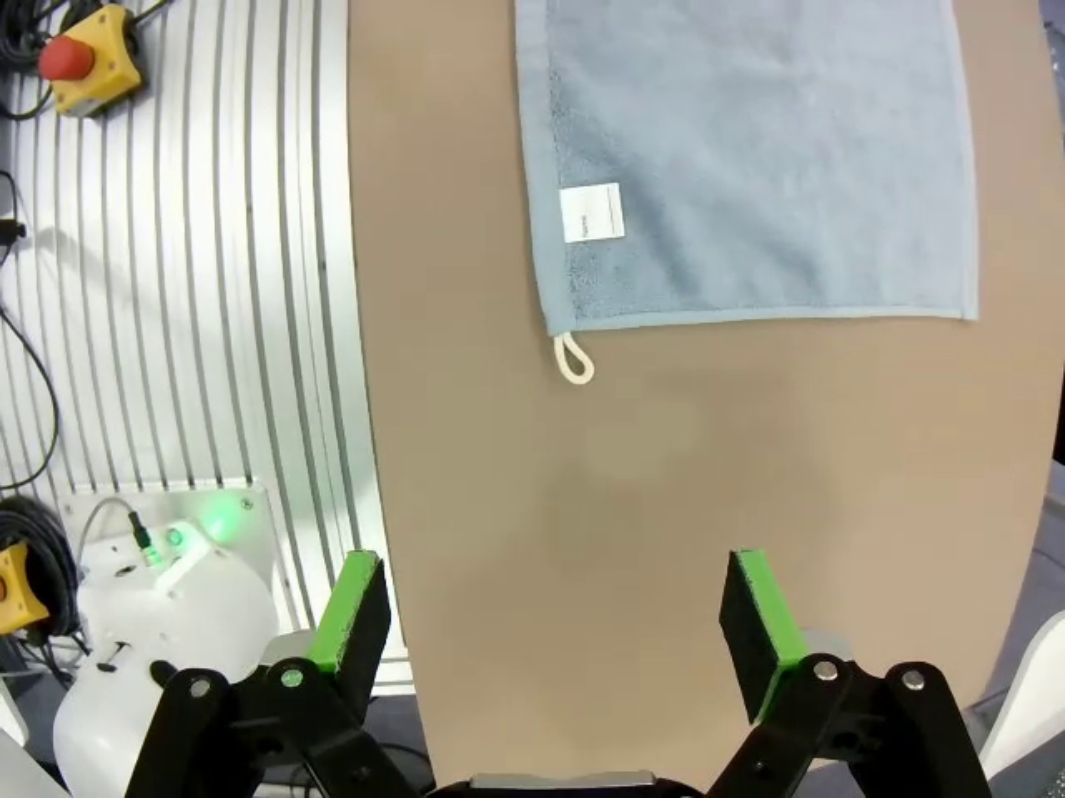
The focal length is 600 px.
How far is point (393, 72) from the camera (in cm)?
30.4
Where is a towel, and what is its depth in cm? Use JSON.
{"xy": [741, 158], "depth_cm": 33.6}
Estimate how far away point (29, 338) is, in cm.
43.3
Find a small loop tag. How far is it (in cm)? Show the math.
Pixel: (568, 348)
Edges: (554, 338), (588, 382)
Size in the image = sqrt((588 - 554)**2 + (382 - 338)**2) = 56 px
Actual size ~ 3.3 cm
Depth = focal length * actual size / size in the image = 600 * 3.3 / 56 = 35.4 cm
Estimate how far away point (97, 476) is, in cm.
47.1
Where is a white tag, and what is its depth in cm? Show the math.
Pixel: (593, 216)
Edges: (563, 216), (621, 209)
Size in the image = sqrt((621 - 563)**2 + (216 - 209)**2) = 58 px
Actual size ~ 3.4 cm
Depth = focal length * actual size / size in the image = 600 * 3.4 / 58 = 35.2 cm
